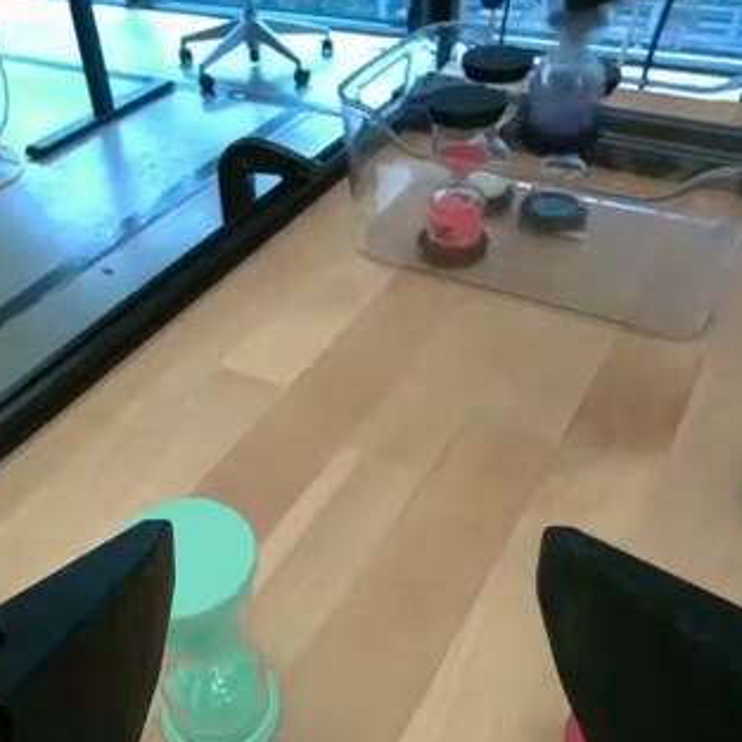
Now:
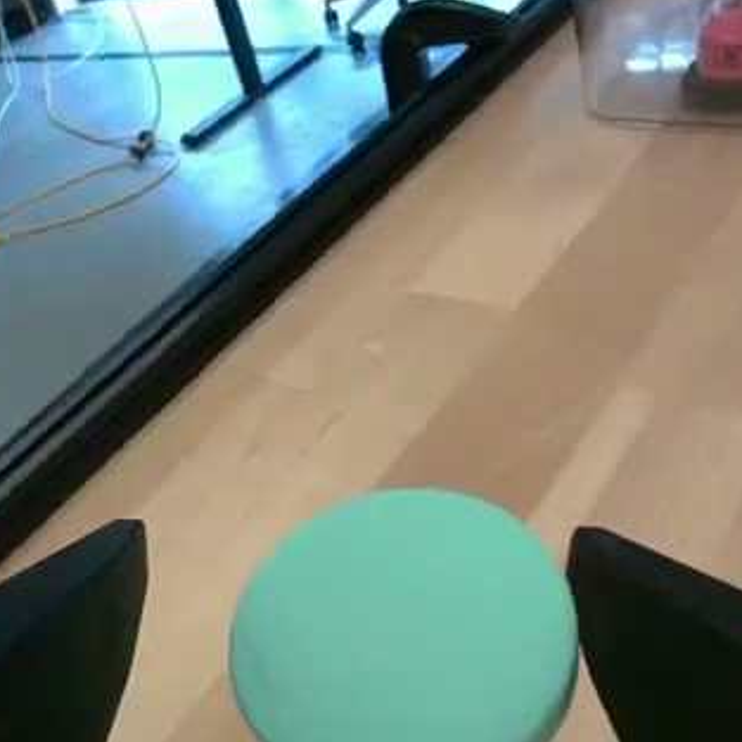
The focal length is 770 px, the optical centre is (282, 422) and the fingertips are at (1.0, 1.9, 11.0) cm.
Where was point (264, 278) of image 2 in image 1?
[117, 343]
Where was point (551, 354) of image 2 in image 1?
[305, 420]
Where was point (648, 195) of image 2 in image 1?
[385, 316]
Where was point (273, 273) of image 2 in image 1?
[124, 340]
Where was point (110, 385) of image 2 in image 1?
out of view
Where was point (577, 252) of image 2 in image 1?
[333, 351]
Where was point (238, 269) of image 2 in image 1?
[97, 334]
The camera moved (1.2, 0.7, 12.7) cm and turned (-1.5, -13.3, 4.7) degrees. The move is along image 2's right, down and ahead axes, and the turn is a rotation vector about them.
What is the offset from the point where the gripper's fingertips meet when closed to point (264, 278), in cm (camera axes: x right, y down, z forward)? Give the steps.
Same point in image 1: (117, 343)
Lens distortion: small
Without the rotation = (117, 343) rotated by (1.5, 13.3, -4.7) degrees = (291, 331)
Shift in y = 331 - 278 = 53 px
Pixels from centre = 331 - 422 = -91 px
Depth = (focal length * move down - pixels from centre * move ahead) / shift = (770 * 0.7 - (-91) * 12.7) / 53 = (539 - (-1155.7)) / 53 = 1694.7 / 53 = 32.0 cm
Right of the camera = (x - centre x) * depth / focal length = (264 - 282) * 32.0 / 770 = -0.7 cm
Down from the camera = (y - centre y) * depth / focal length = (278 - 422) * 32.0 / 770 = -6.0 cm
From the fingertips = (right, down, depth) - fingertips = (-0.7, -6.0, 32.0) - (1.0, 1.9, 11.0) = (-1.7, -7.9, 21.0) cm
Between the fingers? no
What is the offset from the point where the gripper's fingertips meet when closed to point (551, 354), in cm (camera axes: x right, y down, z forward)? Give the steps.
Same point in image 1: (305, 420)
Lens distortion: small
Without the rotation = (305, 420) rotated by (1.5, 13.3, -4.7) degrees = (487, 390)
Shift in x = 487 - 551 = -64 px
Pixels from centre = 487 - 282 = 205 px
Depth = (focal length * move right - pixels from centre * move ahead) / shift = (770 * 1.2 - 205 * 12.7) / (-64) = (924 - 2603.5) / (-64) = -1679.5 / (-64) = 26.2 cm
Right of the camera = (x - centre x) * depth / focal length = (551 - 282) * 26.2 / 770 = 9.2 cm
Down from the camera = (y - centre y) * depth / focal length = (354 - 422) * 26.2 / 770 = -2.3 cm
From the fingertips = (right, down, depth) - fingertips = (9.2, -2.3, 26.2) - (1.0, 1.9, 11.0) = (8.2, -4.2, 15.2) cm
Between the fingers? no
